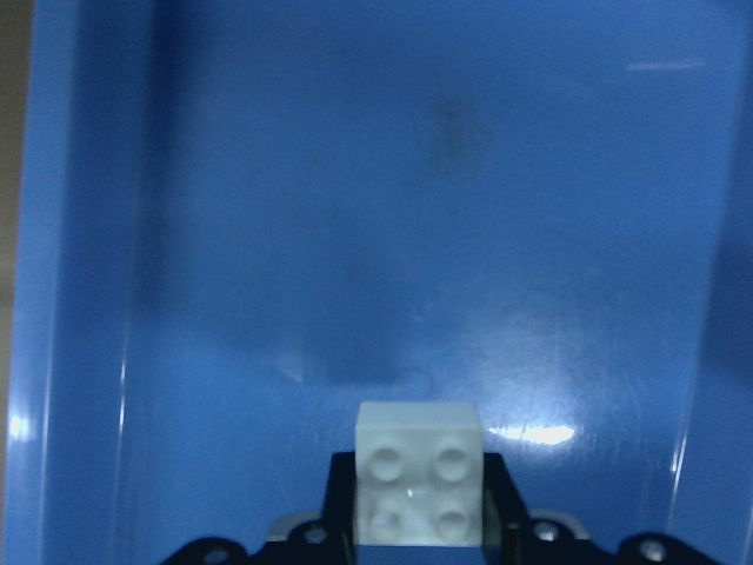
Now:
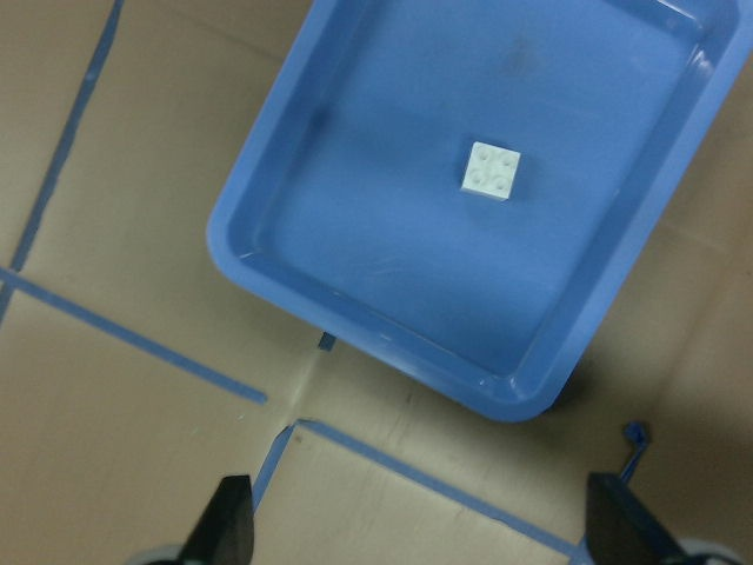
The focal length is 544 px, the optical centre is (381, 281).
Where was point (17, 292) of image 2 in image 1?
out of view
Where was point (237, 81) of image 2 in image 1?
out of view
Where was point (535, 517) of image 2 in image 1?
out of view
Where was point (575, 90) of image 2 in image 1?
[544, 194]
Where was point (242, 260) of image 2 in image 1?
out of view
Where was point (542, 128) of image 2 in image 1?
[515, 285]
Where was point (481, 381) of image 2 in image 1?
out of view
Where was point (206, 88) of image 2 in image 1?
out of view
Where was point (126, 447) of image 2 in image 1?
out of view
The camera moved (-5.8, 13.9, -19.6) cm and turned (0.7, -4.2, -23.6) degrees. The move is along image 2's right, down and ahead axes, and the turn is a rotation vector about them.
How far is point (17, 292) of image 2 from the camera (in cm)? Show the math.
Same point in image 1: out of view, so can't triangulate
Estimated depth ≈ 44.2 cm
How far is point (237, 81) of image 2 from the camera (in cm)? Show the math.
Same point in image 1: out of view, so can't triangulate
Estimated depth ≈ 41.7 cm
